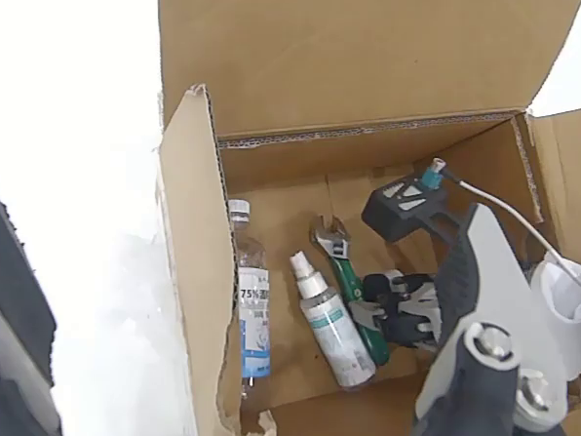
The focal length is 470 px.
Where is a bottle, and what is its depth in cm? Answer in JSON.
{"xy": [334, 331], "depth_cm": 42.9}
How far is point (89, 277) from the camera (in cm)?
44.3
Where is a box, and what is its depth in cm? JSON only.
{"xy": [309, 80], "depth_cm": 30.9}
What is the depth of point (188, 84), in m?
0.288
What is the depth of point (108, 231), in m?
0.455
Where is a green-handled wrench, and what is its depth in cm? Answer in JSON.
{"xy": [330, 237], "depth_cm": 46.8}
